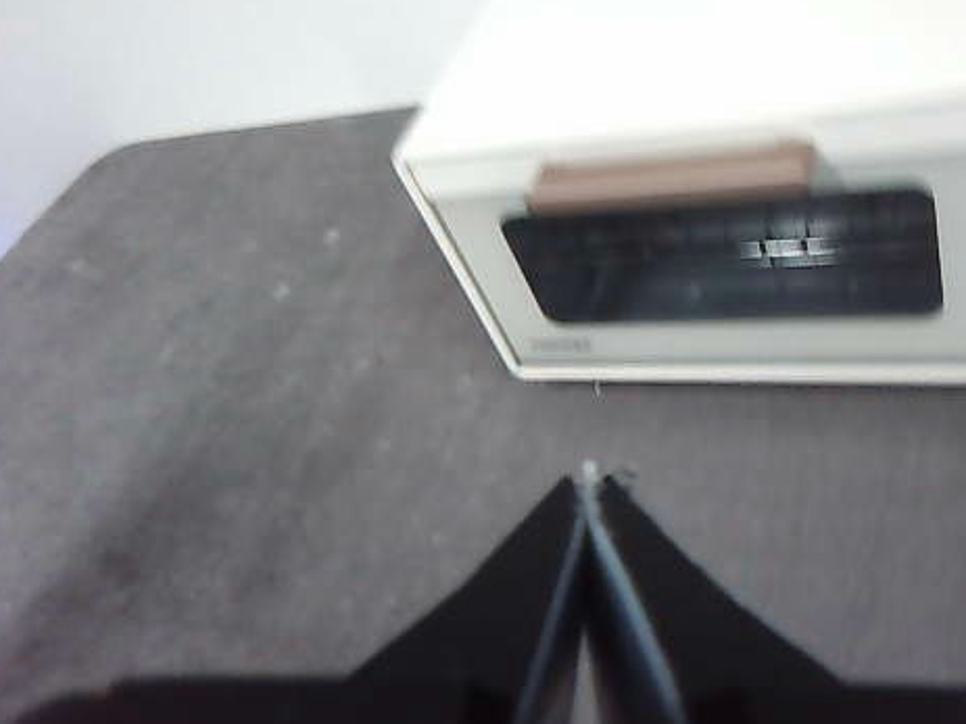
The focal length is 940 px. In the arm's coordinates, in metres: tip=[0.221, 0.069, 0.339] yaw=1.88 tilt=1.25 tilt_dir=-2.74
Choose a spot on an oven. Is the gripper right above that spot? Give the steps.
Oven: pixel (823, 165)
Going straight down, the gripper lands: below the image
Offset right in the image ~ 0.072 m
Offset up in the image ~ 0.282 m
Image right, in the arm's axes = (cos(yaw), sin(yaw)) = (cos(1.88), sin(1.88)) = (-0.304, 0.953)
Image up, in the arm's axes = (-sin(yaw), cos(yaw)) = (-0.953, -0.304)
Move = offset right * image right + offset up * image up = 0.072 * (-0.304, 0.953) + 0.282 * (-0.953, -0.304) = (-0.291, -0.017) m
Target = tip + move = (0.221, 0.069) + (-0.291, -0.017) = (-0.070, 0.052) m
Distance to move = sqrt((-0.291)**2 + (-0.017)**2) = 0.291 m
Lined up (within 0.02 m)? 0.291 >= 0.02, so no
